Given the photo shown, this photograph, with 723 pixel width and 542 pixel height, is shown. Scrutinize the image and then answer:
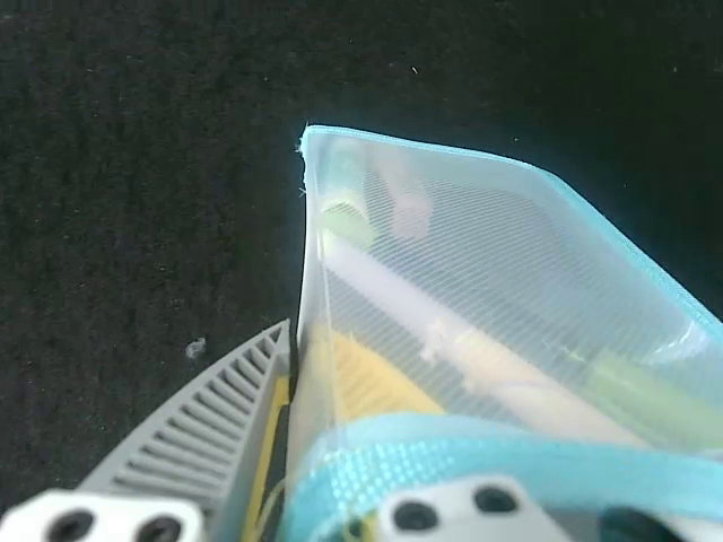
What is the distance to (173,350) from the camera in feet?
0.994

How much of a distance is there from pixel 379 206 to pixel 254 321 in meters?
0.116

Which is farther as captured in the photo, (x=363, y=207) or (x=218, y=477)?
(x=363, y=207)

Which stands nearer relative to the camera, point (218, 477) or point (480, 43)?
point (218, 477)

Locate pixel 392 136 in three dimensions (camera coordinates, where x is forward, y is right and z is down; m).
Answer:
(0.297, 0.018, -0.078)

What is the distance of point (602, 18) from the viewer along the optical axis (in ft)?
0.960

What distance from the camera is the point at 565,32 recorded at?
0.962ft

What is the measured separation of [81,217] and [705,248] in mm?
366

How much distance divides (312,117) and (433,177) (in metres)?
0.092

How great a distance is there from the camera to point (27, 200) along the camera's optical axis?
11.98 inches

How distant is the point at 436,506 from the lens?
6.7 centimetres

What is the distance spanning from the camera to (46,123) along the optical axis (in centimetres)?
30.3

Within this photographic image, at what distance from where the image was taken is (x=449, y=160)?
267mm

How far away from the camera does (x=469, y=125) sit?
296mm

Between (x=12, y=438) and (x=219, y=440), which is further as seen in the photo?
(x=12, y=438)

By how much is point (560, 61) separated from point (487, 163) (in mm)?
77

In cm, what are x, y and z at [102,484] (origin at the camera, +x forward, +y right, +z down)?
(7.9, -4.0, 3.3)

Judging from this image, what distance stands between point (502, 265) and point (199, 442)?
16.0cm

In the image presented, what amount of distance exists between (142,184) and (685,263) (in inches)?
12.64

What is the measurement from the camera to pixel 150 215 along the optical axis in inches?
11.92

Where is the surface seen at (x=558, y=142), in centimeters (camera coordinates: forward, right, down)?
(29.5, 11.3, -7.4)
